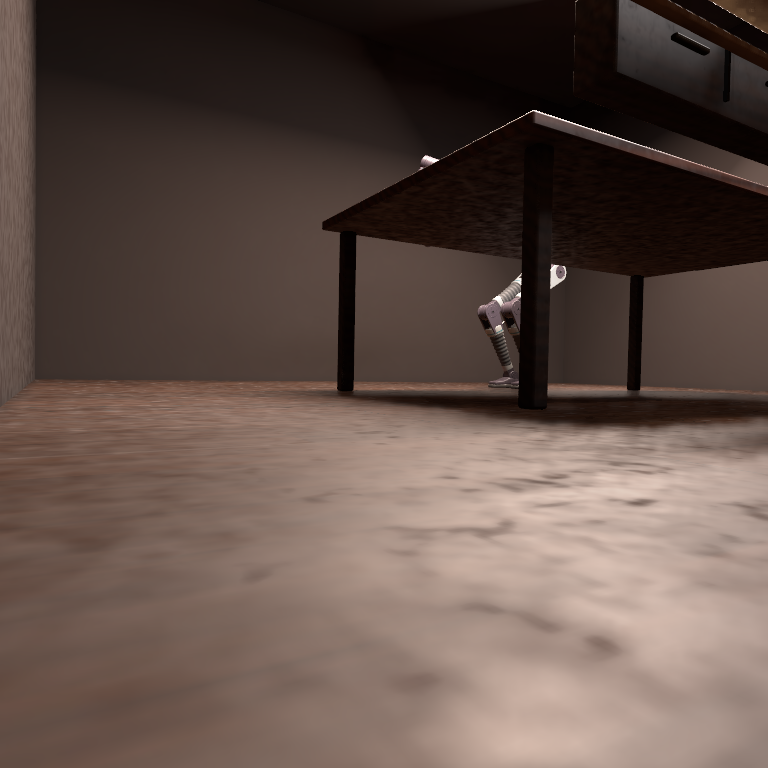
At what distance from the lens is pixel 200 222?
3.86 meters

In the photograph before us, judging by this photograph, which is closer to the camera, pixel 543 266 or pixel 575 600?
pixel 575 600

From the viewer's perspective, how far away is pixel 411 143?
465.8 centimetres

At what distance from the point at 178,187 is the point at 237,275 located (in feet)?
2.19

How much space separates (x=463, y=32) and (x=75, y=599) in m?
4.98

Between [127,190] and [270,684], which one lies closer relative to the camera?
[270,684]

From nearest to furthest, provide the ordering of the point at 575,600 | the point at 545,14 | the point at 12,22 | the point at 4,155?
the point at 575,600 < the point at 4,155 < the point at 12,22 < the point at 545,14

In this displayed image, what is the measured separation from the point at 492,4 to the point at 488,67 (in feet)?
2.75

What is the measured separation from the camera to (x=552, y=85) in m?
5.10

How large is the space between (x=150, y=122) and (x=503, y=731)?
166.59 inches

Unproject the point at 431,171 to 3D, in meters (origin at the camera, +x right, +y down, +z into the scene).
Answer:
(0.147, -0.657, 1.774)

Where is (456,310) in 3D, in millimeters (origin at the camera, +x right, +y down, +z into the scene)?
(623, -632, 4936)

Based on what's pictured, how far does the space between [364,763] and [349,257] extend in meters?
2.45

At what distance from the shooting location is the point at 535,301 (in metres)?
1.50

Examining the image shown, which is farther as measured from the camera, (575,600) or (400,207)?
(400,207)

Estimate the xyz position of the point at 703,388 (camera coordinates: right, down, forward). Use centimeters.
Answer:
(243.9, 3.4, 438.5)

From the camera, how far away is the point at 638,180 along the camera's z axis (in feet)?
5.84

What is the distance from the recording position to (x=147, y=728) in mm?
157

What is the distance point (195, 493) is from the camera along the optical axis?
17.56 inches

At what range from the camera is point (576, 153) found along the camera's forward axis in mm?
1572

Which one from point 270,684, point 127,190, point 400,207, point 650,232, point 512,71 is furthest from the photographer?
point 512,71

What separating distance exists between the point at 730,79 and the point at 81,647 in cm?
179.3

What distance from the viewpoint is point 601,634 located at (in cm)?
21.9
